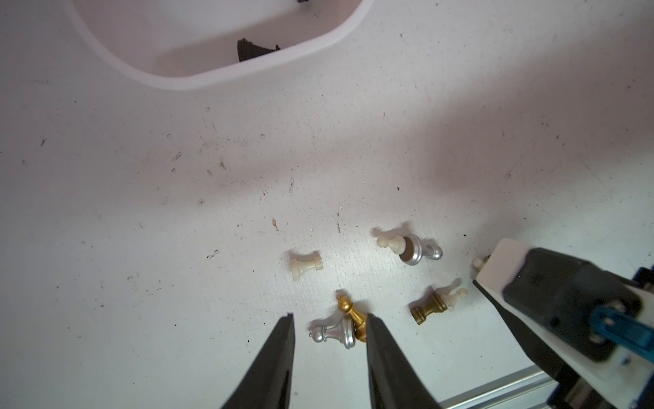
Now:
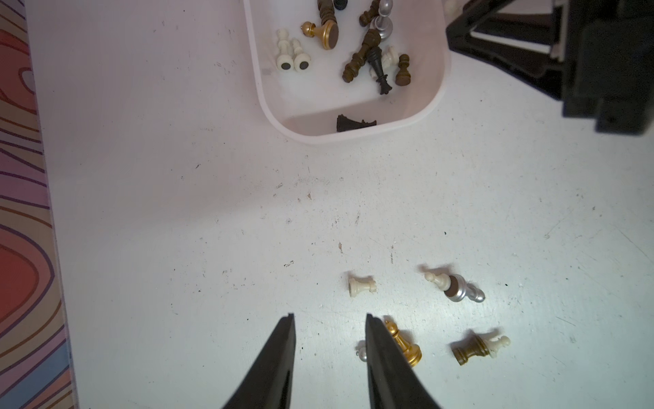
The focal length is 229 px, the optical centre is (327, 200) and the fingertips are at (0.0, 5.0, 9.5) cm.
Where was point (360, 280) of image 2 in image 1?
[303, 258]
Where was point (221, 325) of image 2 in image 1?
[143, 338]
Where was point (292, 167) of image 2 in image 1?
[189, 127]
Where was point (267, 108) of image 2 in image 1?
[98, 43]
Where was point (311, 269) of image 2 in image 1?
[243, 255]
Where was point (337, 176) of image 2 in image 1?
[255, 133]
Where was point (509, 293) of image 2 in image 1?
[468, 243]
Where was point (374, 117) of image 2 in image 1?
[293, 40]
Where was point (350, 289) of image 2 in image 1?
[292, 272]
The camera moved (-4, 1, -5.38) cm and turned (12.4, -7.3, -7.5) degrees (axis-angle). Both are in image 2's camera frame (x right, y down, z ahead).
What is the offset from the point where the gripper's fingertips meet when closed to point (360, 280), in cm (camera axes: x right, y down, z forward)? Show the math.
In image 1: (303, 258)
Lens distortion: small
Corrected for the turn = (303, 258) rotated by (-12.4, 7.3, 7.5) degrees = (320, 312)
Parallax in x = 320 - 360 = -40 px
Pixels from centre = 320 - 327 = -7 px
Depth = (focal length * move right - pixels from centre * move ahead) / parallax = (229 * (-4) - (-7) * (-5.38)) / (-40) = (-916 - 37.66) / (-40) = -953.66 / (-40) = 23.8 cm
Right of the camera ~ 3.4 cm
Down from the camera ~ 7.8 cm
From the fingertips = (right, down, depth) - fingertips = (3.4, 7.8, 23.8) - (0.0, 5.0, 9.5) = (3.4, 2.8, 14.3) cm
If I closed now, would that point be between the fingertips? no
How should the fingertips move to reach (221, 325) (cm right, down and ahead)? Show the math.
In image 1: (143, 338)
Lens distortion: small
Corrected for the turn = (143, 338) rotated by (-12.4, 7.3, 7.5) degrees = (144, 370)
Parallax in x = 144 - 221 = -77 px
Pixels from centre = 144 - 327 = -183 px
Depth = (focal length * move right - pixels from centre * move ahead) / parallax = (229 * (-4) - (-183) * (-5.38)) / (-77) = (-916 - 984.54) / (-77) = -1900.54 / (-77) = 24.7 cm
Right of the camera ~ -11.5 cm
Down from the camera ~ 12.7 cm
From the fingertips = (right, down, depth) - fingertips = (-11.5, 12.7, 24.7) - (0.0, 5.0, 9.5) = (-11.5, 7.7, 15.2) cm
If I closed now, would that point be between the fingertips? no
